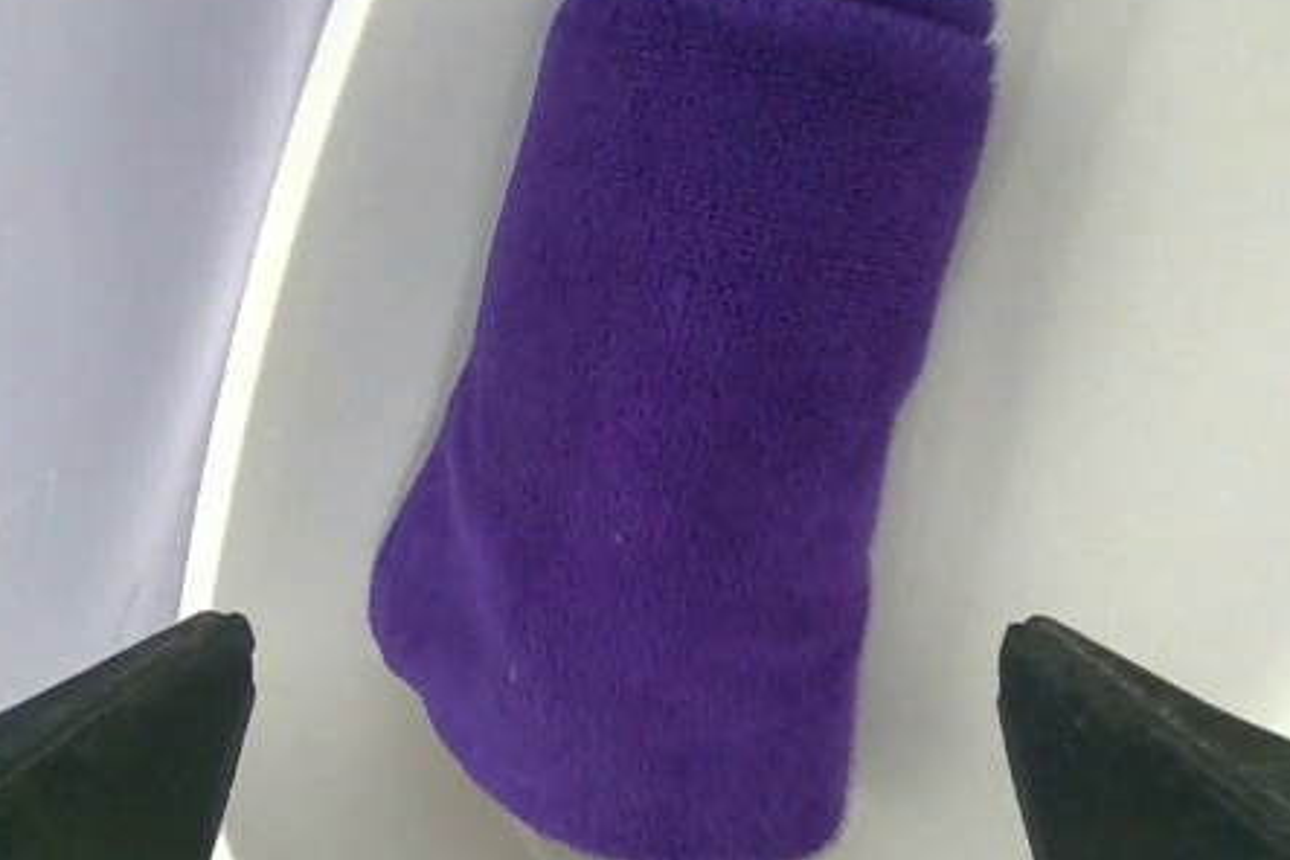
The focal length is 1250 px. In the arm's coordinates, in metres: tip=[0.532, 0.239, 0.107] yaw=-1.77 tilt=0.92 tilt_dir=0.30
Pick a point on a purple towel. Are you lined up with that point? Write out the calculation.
Purple towel: at (626, 553)
Going straight down, the gripper lands at: (814, 575)
Offset right in the image: about -0.024 m
Offset up in the image: about 0.004 m
Image right, in the arm's axes = (cos(yaw), sin(yaw)) = (cos(-1.77), sin(-1.77)) = (-0.198, -0.980)
Image up, in the arm's axes = (-sin(yaw), cos(yaw)) = (0.980, -0.198)
Move = offset right * image right + offset up * image up = -0.024 * (-0.198, -0.980) + 0.004 * (0.980, -0.198) = (0.009, 0.023) m
Goal = tip + move = (0.532, 0.239) + (0.009, 0.023) = (0.541, 0.262) m
Length of the move = sqrt(0.009^2 + 0.023^2) = 0.025 m
Lined up (within 0.02 m)? 0.025 >= 0.02, so no
